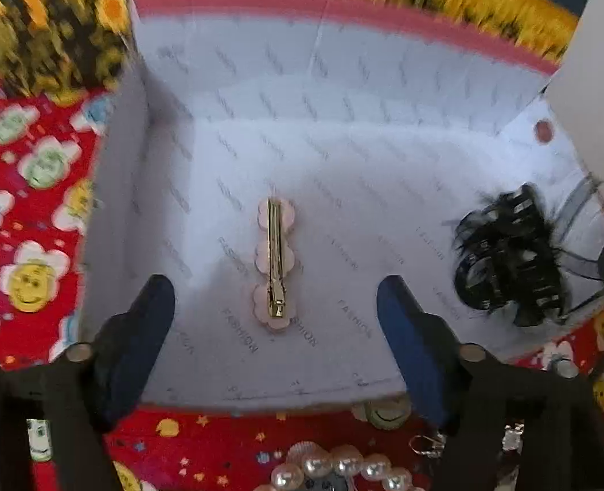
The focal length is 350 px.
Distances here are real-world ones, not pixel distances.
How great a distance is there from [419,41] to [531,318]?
0.165 meters

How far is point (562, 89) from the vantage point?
340 millimetres

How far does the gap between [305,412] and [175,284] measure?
3.24 inches

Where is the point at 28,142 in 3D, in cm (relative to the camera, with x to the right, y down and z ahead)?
(-17.5, -5.9, 17.1)

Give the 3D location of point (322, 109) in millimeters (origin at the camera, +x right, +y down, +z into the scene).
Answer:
(14, -85, 213)

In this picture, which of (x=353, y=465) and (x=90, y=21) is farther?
(x=90, y=21)

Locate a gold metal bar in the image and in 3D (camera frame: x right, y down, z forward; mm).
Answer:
[275, 267], at (-12, 10, 159)

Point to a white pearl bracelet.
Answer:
(316, 460)

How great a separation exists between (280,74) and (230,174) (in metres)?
0.064

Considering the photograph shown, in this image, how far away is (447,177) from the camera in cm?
22.0

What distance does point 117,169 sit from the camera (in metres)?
0.138

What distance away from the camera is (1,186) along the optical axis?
15.4 cm

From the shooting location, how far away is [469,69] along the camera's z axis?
0.613 feet

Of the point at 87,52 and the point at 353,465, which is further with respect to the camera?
the point at 87,52

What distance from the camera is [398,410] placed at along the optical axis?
0.152m

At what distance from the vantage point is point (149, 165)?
0.180 meters

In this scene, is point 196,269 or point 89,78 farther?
point 89,78

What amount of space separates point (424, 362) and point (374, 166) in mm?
152

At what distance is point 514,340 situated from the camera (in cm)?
17.8
